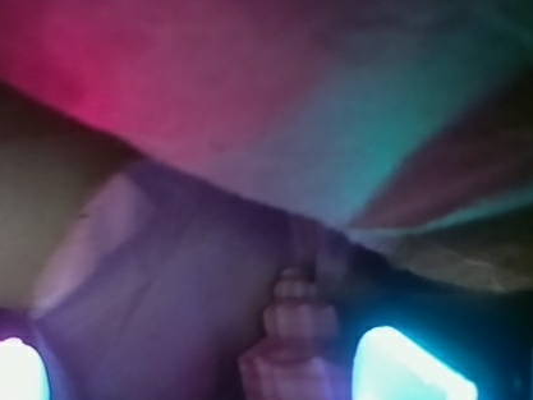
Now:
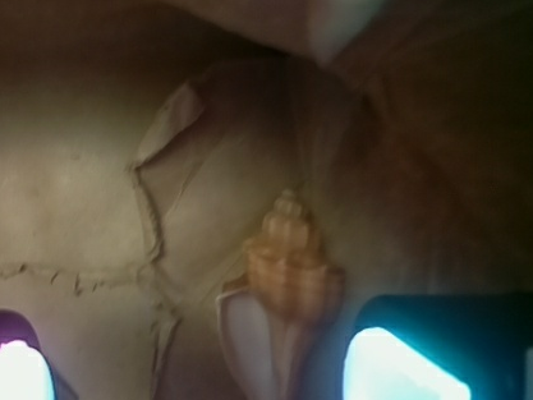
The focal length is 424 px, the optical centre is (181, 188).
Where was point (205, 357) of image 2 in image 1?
out of view
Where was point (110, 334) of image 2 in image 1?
out of view
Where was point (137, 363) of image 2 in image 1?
out of view
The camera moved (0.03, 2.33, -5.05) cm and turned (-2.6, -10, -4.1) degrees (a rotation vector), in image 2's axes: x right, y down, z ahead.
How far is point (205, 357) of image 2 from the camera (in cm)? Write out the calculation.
In image 1: out of view, so can't triangulate
Depth by eye ≈ 13.6 cm
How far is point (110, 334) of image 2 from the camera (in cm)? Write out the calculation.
In image 1: out of view, so can't triangulate
Depth by eye ≈ 13.8 cm
